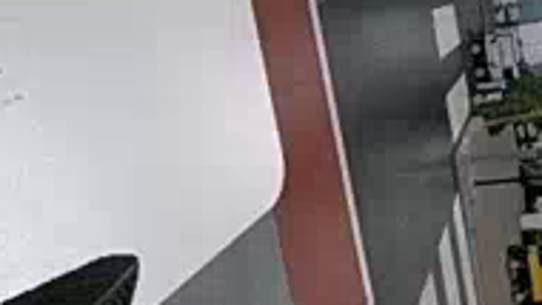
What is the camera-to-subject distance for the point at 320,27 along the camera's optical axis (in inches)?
124.82

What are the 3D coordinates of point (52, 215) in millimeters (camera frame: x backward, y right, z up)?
(-334, -105, -30)

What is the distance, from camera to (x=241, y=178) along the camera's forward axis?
50.1 cm

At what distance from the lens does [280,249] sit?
2.497 m

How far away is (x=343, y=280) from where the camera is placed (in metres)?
3.082

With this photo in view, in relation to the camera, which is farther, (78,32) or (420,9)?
(420,9)

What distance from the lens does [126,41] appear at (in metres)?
0.395

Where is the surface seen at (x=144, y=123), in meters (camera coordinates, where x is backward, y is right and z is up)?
(-0.402, -0.076, 0.019)

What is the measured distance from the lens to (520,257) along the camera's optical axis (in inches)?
363.46

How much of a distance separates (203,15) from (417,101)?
15.833 feet

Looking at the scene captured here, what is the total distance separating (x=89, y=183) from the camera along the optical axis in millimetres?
358

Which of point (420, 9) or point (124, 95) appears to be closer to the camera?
point (124, 95)

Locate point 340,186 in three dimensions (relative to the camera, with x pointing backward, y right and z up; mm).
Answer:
(-3178, 366, -172)

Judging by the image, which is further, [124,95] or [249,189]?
[249,189]

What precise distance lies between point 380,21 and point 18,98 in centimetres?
425.2

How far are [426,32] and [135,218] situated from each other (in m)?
5.850

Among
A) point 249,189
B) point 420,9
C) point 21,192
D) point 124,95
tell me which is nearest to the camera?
point 21,192

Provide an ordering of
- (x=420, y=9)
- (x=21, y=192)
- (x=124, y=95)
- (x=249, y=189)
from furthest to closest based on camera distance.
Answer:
(x=420, y=9) → (x=249, y=189) → (x=124, y=95) → (x=21, y=192)

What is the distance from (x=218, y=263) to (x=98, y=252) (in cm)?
176.7

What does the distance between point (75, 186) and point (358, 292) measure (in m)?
3.014

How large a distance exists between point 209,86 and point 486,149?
8409 mm

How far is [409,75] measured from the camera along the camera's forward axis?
4.933 m

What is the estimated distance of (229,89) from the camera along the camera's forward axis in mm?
499
